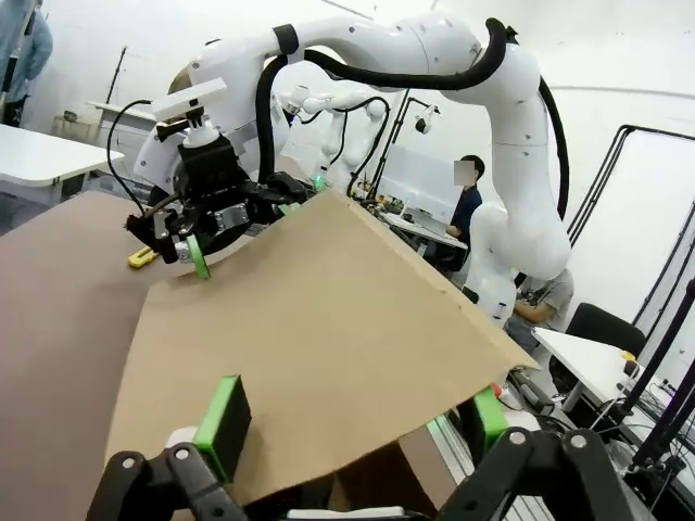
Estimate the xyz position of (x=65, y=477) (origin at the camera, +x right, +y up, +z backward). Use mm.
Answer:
(-191, -142, -186)

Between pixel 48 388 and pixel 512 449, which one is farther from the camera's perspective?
pixel 48 388

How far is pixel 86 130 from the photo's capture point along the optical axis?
2816 mm

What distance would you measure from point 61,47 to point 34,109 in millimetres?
687

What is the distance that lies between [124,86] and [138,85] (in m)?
0.150

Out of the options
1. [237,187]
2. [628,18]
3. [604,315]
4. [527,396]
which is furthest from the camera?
[628,18]

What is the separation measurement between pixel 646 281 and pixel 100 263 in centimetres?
266.5

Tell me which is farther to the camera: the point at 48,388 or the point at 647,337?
the point at 647,337

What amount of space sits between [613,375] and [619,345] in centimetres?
71.1

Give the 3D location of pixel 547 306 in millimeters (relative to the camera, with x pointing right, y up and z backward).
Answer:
(1265, -258, -2287)

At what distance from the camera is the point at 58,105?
2912 mm

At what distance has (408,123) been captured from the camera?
288.6cm

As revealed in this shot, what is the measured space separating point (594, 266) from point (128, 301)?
2788 millimetres

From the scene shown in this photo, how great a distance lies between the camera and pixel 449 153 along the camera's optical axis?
3.741 metres

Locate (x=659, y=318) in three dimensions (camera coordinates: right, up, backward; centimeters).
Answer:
(184.8, -31.2, -181.2)

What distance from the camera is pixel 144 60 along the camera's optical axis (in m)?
3.049

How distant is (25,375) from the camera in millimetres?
240

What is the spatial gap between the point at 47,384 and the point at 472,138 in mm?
4066

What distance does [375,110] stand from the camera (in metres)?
2.147

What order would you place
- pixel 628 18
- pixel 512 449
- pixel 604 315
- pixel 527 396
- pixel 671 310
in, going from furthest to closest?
pixel 628 18
pixel 671 310
pixel 604 315
pixel 527 396
pixel 512 449

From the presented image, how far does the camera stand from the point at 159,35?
2997mm

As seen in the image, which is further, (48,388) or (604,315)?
(604,315)

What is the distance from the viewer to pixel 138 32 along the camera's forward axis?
291.6 cm
